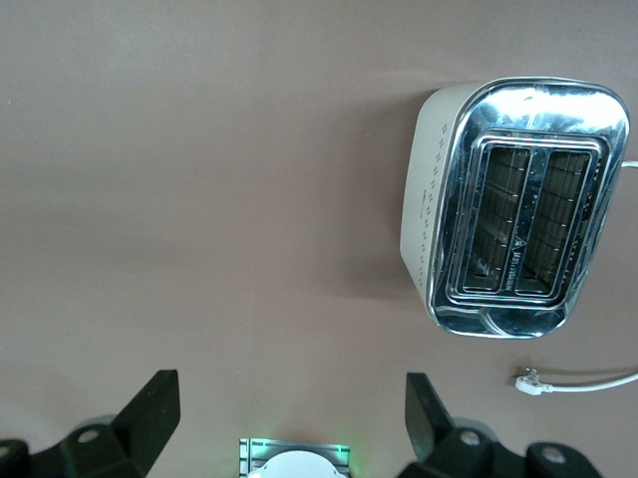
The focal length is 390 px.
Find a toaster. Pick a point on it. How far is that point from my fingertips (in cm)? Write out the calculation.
Where the fingertips would meet: pixel (296, 380), depth ≈ 16.4 cm
Toaster: pixel (516, 156), depth ≈ 34.4 cm
Forward = object depth - fingertip depth = 34.4 - 16.4 = 18.0 cm
Right of the fingertips ≈ 18.6 cm
Down from the fingertips ≈ -13.5 cm
Total distance = √(forward² + right² + down²) = √(18.0² + 18.6² + (-13.5)²) = 29.2 cm
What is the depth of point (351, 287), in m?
0.57
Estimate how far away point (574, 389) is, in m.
0.62
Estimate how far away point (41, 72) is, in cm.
47.9
